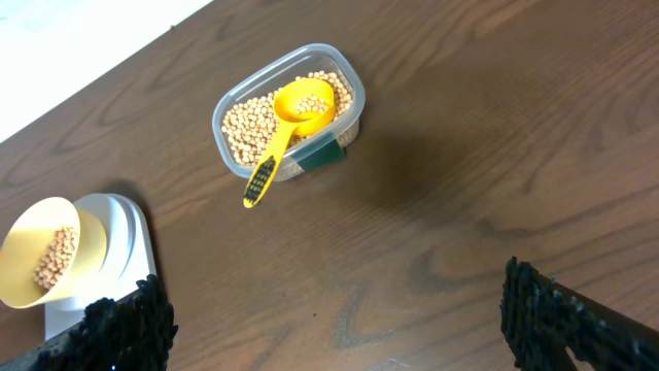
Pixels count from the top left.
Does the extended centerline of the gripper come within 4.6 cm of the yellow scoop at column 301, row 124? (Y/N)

Y

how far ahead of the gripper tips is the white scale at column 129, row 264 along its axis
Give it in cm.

24.1 cm

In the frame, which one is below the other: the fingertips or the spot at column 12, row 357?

the spot at column 12, row 357

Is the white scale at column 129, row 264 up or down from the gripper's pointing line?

down

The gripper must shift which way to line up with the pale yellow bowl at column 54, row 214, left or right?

left

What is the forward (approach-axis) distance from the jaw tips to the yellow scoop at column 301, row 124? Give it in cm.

24.9 cm

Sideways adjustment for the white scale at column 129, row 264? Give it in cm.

left by 23.3 cm

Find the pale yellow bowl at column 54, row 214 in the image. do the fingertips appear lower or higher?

lower

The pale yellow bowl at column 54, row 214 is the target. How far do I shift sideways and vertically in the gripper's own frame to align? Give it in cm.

left by 32.6 cm; down by 12.6 cm

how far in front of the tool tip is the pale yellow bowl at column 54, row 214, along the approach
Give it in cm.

26.8 cm

